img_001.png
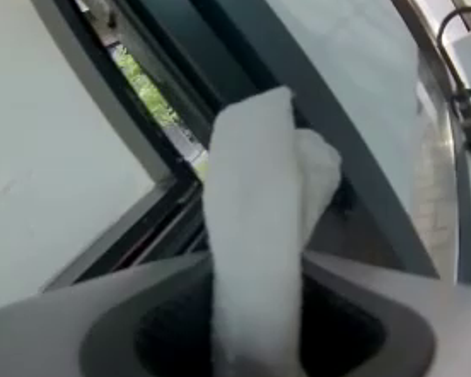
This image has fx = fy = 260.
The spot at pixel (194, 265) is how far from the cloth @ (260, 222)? about 3.1 centimeters
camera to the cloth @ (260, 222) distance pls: about 10.4 centimeters
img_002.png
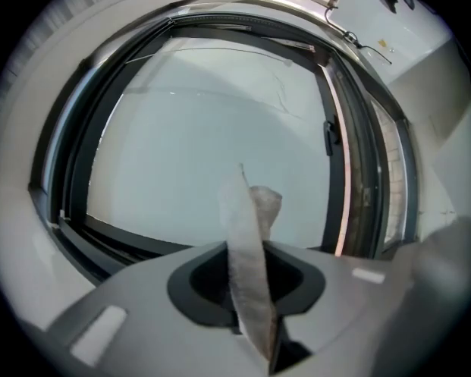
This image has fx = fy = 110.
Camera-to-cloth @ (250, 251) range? about 9.1 centimeters
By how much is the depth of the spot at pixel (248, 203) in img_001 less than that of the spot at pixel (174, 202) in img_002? 11.0 centimeters
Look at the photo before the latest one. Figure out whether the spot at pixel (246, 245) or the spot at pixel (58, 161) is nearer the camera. the spot at pixel (246, 245)
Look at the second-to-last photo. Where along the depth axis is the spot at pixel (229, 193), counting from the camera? about 10.8 centimeters
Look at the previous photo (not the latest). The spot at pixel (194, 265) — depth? about 10.1 centimeters
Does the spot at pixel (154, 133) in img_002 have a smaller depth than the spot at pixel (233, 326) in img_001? no
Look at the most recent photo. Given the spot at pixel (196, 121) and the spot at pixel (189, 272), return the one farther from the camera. the spot at pixel (196, 121)
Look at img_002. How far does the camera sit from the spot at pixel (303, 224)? about 26.6 centimeters
